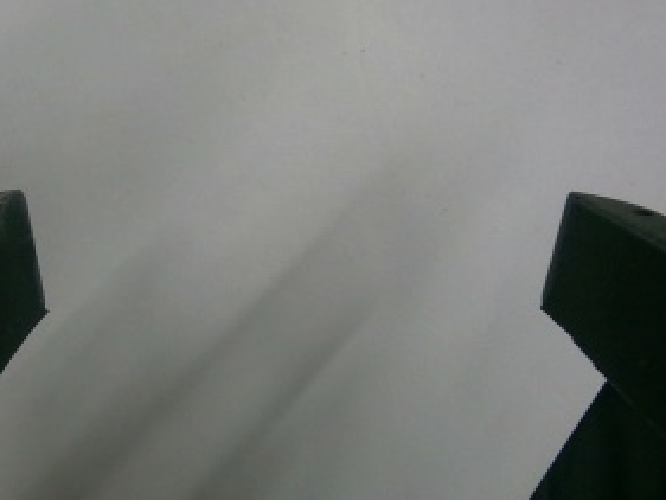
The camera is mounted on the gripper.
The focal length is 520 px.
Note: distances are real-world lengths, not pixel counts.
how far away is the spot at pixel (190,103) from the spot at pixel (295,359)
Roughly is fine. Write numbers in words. Seven centimetres
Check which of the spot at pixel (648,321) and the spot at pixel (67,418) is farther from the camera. The spot at pixel (67,418)
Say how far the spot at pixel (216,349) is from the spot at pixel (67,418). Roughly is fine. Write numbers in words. Four centimetres
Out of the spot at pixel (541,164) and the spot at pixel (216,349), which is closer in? The spot at pixel (216,349)
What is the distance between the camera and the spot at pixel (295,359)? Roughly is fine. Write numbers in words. Thirteen centimetres
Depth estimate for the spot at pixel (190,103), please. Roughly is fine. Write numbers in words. Thirteen centimetres
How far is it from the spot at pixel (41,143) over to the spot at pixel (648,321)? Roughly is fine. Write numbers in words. Twelve centimetres
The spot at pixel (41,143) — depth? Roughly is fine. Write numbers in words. Eleven centimetres
